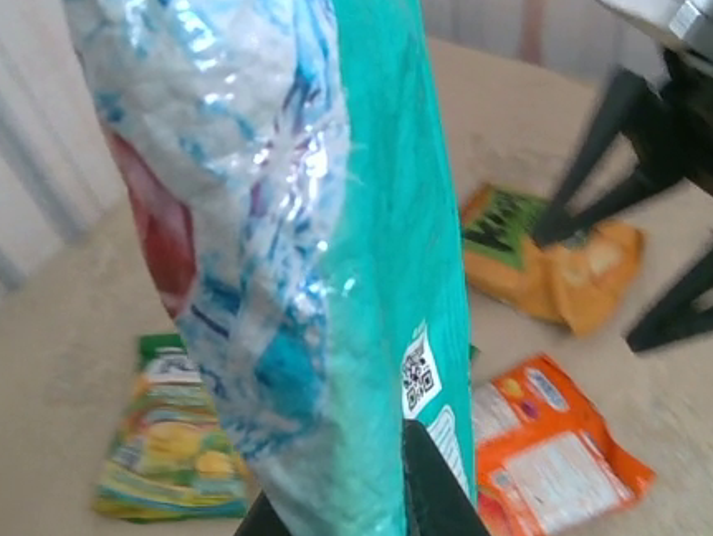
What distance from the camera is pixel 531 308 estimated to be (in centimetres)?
58.1

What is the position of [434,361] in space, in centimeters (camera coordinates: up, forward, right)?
(-1.6, 10.9, 1.3)

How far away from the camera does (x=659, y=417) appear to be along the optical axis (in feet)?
1.70

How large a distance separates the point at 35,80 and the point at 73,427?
330 millimetres

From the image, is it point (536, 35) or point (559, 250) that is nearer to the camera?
point (559, 250)

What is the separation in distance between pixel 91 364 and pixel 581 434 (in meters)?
0.44

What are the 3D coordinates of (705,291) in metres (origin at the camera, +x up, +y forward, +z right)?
(-0.008, 0.217, 0.118)

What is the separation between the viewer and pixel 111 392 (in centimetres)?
59.2

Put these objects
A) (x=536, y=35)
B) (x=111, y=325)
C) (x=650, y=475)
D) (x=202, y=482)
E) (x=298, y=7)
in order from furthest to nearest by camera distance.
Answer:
(x=536, y=35) > (x=111, y=325) > (x=202, y=482) > (x=650, y=475) > (x=298, y=7)

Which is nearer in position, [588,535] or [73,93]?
[588,535]

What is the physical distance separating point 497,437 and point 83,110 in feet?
1.70

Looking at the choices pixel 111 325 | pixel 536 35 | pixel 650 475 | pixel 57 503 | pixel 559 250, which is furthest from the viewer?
pixel 536 35

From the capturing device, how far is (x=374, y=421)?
6.2cm

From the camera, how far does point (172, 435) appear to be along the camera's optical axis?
0.52 metres

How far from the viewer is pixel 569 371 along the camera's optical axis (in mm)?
552

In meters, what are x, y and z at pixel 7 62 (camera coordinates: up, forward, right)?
(0.190, 0.579, -0.323)

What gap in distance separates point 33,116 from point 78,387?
0.878 ft

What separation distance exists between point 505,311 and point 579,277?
0.239 feet

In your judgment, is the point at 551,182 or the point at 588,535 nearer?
the point at 588,535

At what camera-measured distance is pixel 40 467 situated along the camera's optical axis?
555mm

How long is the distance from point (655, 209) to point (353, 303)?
666 millimetres

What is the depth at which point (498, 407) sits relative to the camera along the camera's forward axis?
1.683 ft

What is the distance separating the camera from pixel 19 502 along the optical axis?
53.9 centimetres
